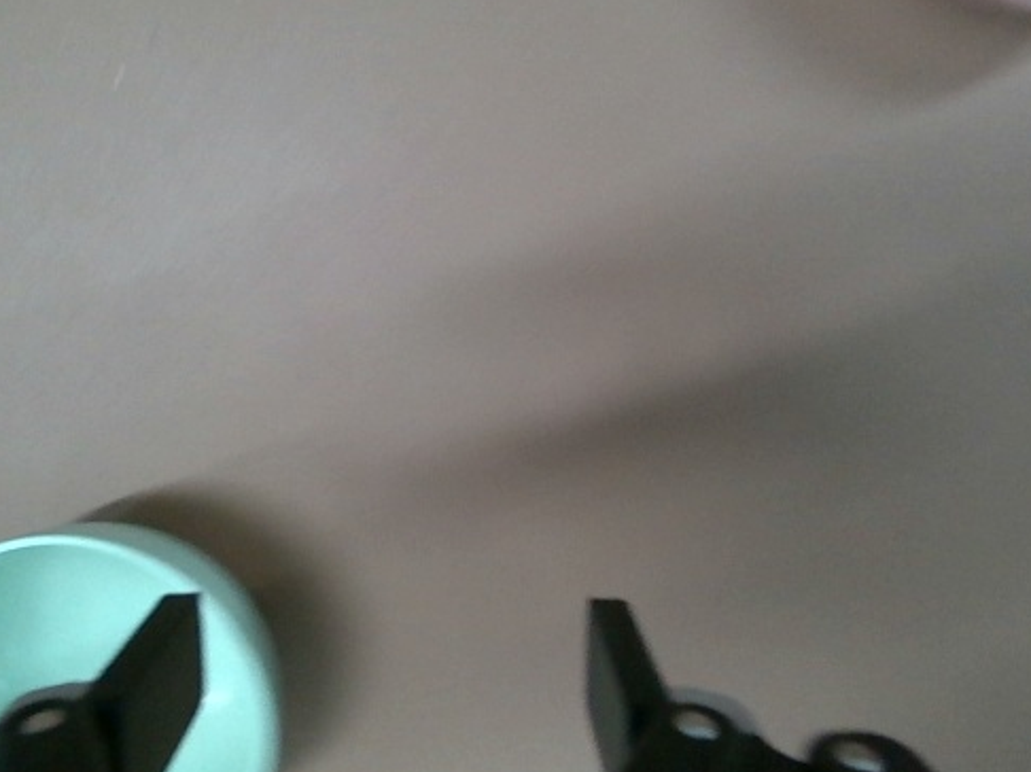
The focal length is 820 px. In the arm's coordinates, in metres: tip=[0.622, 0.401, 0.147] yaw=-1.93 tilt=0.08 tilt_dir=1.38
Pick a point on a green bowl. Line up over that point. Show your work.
Green bowl: pixel (32, 613)
Spot straight below the gripper: (453, 439)
Offset right in the picture ≈ -0.163 m
Offset up in the picture ≈ -0.066 m
Picture right, in the arm's axes = (cos(yaw), sin(yaw)) = (cos(-1.93), sin(-1.93)) = (-0.352, -0.936)
Picture up, in the arm's axes = (-sin(yaw), cos(yaw)) = (0.936, -0.352)
Move = offset right × picture right + offset up × picture up = -0.163 × (-0.352, -0.936) + (-0.066) × (0.936, -0.352) = (-0.004, 0.176) m
Target = tip + move = (0.622, 0.401) + (-0.004, 0.176) = (0.618, 0.577) m
Length of the move = √((-0.004)² + 0.176²) = 0.176 m
Lined up before moving (within 0.02 m)? 0.176 ≥ 0.02, so no
